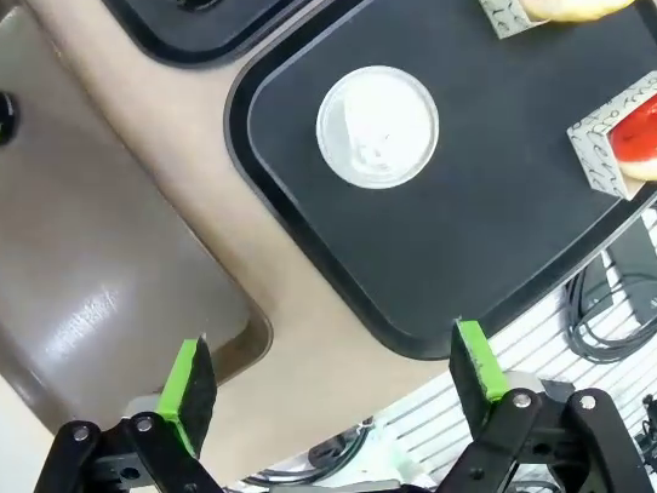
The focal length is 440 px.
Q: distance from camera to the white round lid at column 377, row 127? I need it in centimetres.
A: It's 29.3 centimetres away.
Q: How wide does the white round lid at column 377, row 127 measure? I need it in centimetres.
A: Around 8.4 centimetres across.
